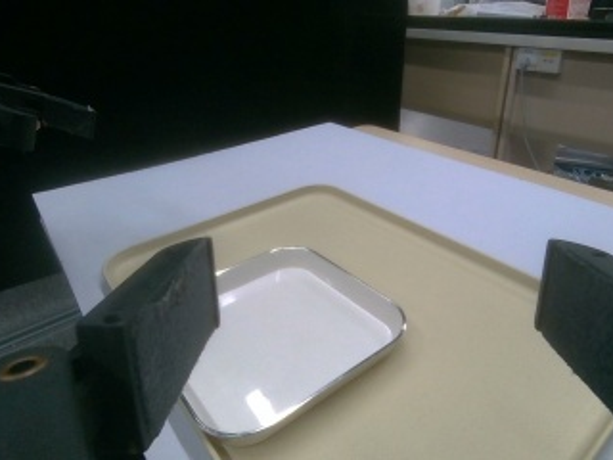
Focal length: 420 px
> please estimate depth for the spot at pixel x=604, y=115
[A] 610mm
[B] 404mm
[C] 923mm
[D] 267mm
C
> Which object, the spot at pixel x=211, y=171 or the spot at pixel x=255, y=229, has more distance to the camera?
[A] the spot at pixel x=255, y=229
[B] the spot at pixel x=211, y=171
B
> Can you tell how far the spot at pixel x=159, y=39 is from the camera?
[A] 696mm
[B] 1118mm
A
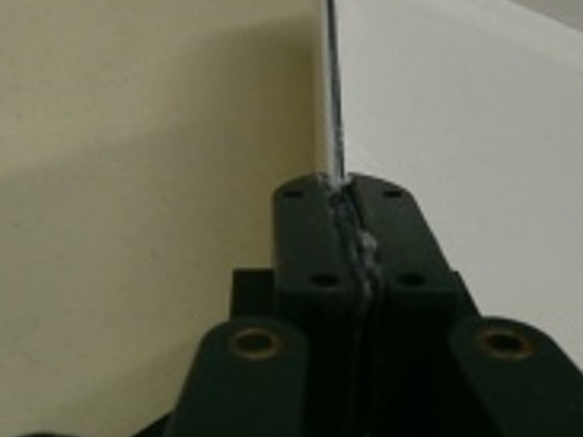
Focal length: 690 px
> please estimate depth for the spot at pixel x=116, y=425
[A] 75mm
[B] 367mm
[C] 216mm
[D] 127mm
D
> Which object, the spot at pixel x=43, y=177 or the spot at pixel x=457, y=65, has more distance to the camera?
[A] the spot at pixel x=43, y=177
[B] the spot at pixel x=457, y=65
B
> Can you tell how far the spot at pixel x=58, y=199 is from the camera?
[A] 377mm
[B] 135mm
[C] 226mm
B
